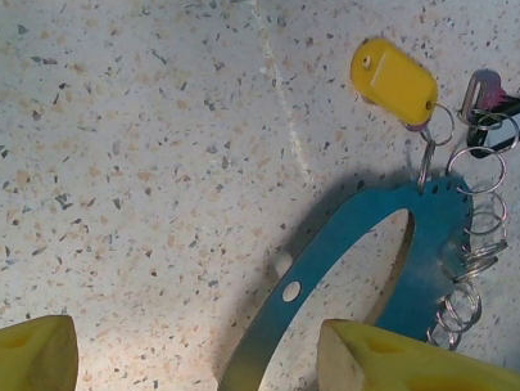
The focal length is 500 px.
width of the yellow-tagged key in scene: 0.021 m.
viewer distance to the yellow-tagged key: 0.190 m.
